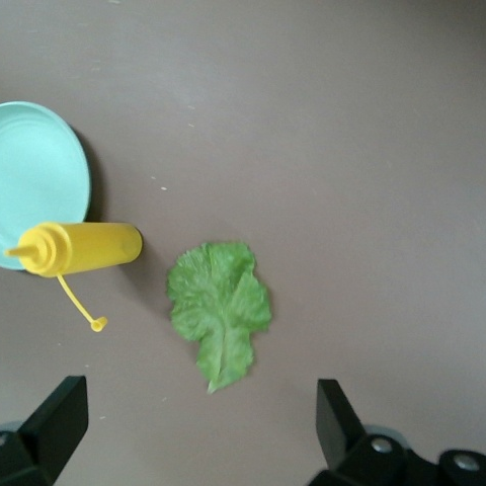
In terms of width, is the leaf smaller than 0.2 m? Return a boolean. true
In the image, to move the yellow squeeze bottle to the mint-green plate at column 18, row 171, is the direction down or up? up
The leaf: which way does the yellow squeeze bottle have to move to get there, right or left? right
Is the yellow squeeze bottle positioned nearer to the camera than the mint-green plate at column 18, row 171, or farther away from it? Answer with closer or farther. closer
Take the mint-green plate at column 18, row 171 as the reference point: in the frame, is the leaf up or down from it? down
